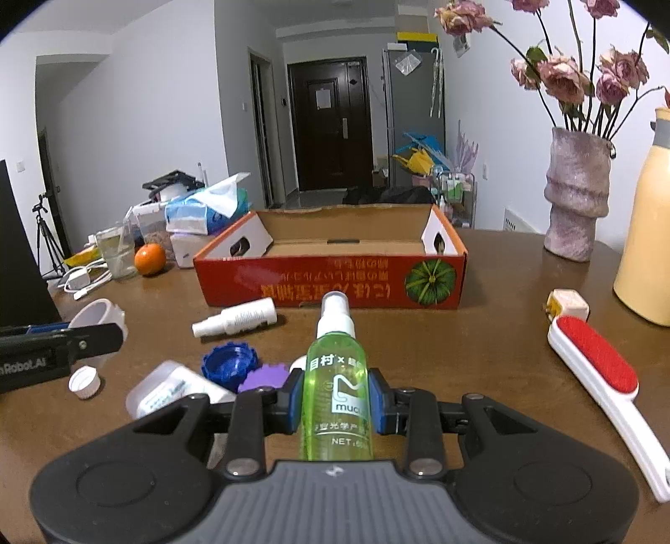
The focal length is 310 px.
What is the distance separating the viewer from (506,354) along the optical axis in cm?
28.1

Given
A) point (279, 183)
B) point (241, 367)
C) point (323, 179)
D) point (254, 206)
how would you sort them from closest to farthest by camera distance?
point (241, 367) < point (254, 206) < point (279, 183) < point (323, 179)

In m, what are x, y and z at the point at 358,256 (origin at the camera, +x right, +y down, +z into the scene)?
(0.024, -0.049, 0.335)

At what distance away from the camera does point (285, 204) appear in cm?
397.3

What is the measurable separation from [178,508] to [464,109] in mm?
2536

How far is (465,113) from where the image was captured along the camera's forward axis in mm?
1830

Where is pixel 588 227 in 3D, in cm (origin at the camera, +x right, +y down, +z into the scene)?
(46.5, -13.8, 42.1)

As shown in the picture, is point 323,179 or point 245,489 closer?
point 245,489

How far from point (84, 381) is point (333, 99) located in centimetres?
479.7

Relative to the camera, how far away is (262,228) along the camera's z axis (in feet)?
1.836

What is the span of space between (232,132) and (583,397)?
311.8 cm

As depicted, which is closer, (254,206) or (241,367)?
(241,367)

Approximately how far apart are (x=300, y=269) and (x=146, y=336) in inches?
8.80

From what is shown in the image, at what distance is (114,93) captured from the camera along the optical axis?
2084mm

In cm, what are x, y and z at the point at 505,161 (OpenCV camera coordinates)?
(87.0, -72.2, 131.0)

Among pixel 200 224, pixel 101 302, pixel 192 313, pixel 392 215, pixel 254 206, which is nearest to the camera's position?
pixel 101 302

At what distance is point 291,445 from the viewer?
0.217 meters

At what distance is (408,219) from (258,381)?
0.402 meters

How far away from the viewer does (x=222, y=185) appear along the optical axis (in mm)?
507

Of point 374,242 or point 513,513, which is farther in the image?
point 374,242

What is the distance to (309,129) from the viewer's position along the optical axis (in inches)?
165.14

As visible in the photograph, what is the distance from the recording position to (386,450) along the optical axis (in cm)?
20.1

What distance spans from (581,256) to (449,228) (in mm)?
311
